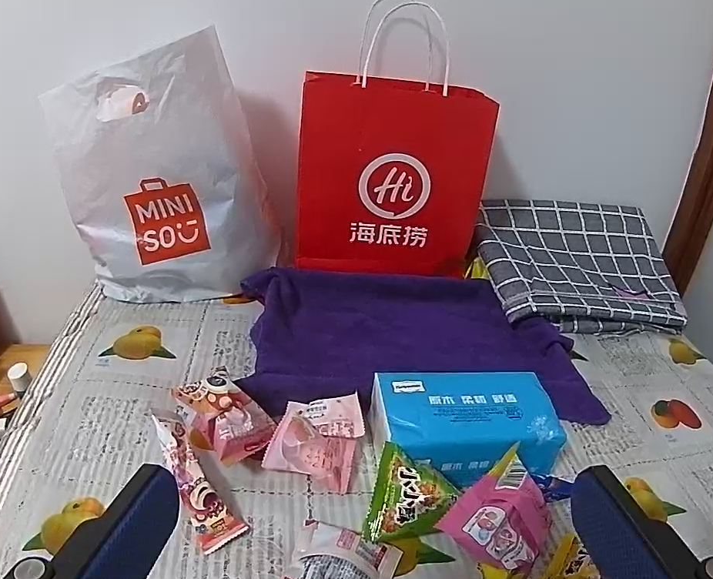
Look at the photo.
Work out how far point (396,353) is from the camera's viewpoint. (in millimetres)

519

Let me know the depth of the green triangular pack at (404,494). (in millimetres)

308

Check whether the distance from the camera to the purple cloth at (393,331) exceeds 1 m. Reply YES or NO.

NO

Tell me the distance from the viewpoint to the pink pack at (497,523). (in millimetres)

265

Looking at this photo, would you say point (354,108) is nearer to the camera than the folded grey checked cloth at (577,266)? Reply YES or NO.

YES

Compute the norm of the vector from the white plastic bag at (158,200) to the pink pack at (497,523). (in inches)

18.5

